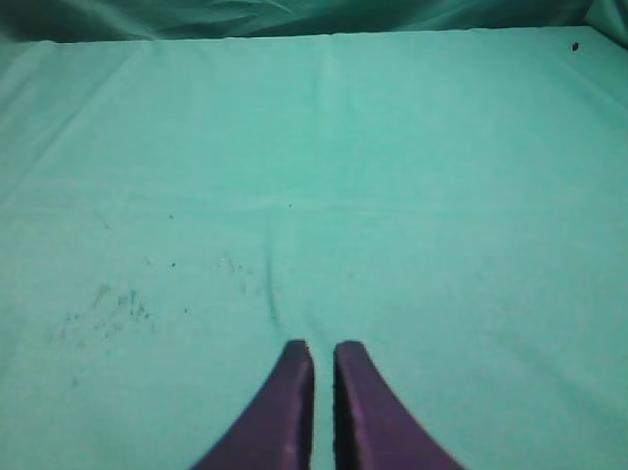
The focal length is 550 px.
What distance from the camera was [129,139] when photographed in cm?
50.1

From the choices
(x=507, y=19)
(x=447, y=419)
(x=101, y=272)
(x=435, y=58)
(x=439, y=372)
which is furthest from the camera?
(x=507, y=19)

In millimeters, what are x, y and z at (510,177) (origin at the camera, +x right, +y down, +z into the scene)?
(147, -43, 415)

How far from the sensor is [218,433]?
0.878 feet

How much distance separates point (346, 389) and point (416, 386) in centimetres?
19.7

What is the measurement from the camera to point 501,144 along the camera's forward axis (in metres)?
0.45

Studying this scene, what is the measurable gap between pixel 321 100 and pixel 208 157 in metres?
0.14

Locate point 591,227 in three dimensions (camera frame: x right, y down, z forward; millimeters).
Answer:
(181, -5, 363)

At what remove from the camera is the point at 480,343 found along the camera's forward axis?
0.30 m

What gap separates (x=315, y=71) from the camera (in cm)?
59.2

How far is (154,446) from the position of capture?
0.27 metres

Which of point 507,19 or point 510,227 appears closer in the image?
point 510,227

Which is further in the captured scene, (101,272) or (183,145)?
(183,145)

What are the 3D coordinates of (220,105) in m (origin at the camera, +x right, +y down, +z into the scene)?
(-0.092, -0.127, 0.545)

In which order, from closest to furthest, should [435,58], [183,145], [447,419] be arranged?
[447,419], [183,145], [435,58]

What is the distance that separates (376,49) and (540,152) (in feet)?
0.87

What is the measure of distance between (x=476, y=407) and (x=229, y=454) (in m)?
0.22

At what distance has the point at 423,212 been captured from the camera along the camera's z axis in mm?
388

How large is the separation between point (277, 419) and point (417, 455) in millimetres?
21

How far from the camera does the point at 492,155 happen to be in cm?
43.9

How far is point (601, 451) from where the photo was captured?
0.25 metres

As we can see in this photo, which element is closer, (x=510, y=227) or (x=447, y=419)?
(x=447, y=419)

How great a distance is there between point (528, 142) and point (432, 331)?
224mm
